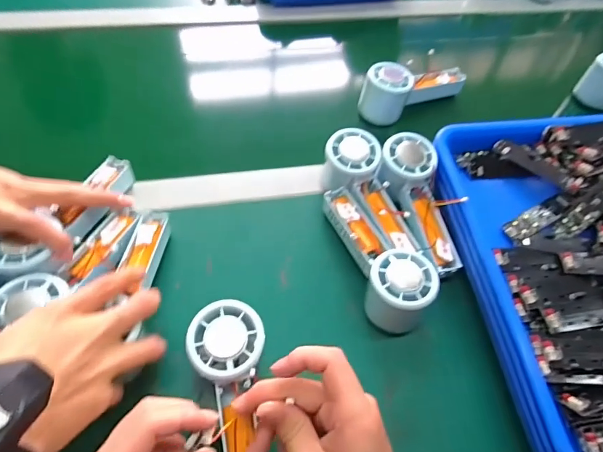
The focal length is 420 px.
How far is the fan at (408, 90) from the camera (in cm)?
55.3
